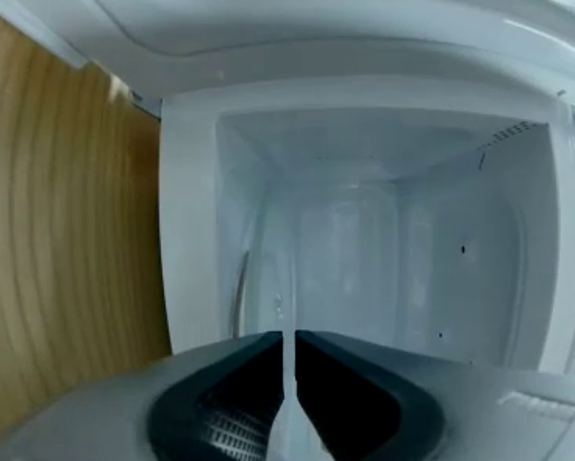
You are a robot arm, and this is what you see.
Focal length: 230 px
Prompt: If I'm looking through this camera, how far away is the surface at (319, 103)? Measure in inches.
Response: Roughly 3 inches from the viewpoint.

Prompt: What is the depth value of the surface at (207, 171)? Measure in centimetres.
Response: Somewhere near 9 centimetres.

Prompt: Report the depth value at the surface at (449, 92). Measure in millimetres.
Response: Maybe 80 millimetres.

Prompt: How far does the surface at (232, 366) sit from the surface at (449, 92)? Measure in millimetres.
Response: I'd say 136 millimetres.

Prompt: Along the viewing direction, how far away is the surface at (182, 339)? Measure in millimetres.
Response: About 99 millimetres from the camera.

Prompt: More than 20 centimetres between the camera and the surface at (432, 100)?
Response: no

